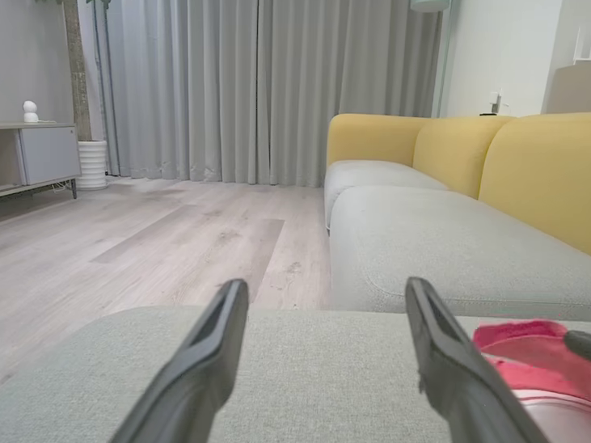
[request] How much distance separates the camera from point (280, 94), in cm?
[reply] ~366.5 centimeters
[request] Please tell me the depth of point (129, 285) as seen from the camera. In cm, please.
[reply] ~144.5 centimeters
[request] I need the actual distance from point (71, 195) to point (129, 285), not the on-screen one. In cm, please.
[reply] ~185.7 centimeters
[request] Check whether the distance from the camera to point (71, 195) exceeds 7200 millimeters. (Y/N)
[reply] N
